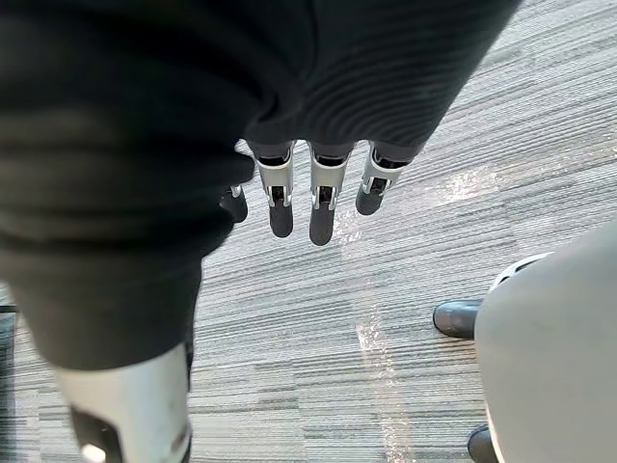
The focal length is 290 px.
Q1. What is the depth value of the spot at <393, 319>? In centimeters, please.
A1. 55.1 cm

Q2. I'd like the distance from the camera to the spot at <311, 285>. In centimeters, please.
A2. 62.9 cm

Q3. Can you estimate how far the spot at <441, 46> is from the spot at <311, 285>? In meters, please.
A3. 0.595 m

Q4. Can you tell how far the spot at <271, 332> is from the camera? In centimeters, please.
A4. 65.9 cm

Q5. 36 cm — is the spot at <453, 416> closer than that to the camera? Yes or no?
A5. No

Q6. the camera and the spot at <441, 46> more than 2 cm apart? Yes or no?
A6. Yes

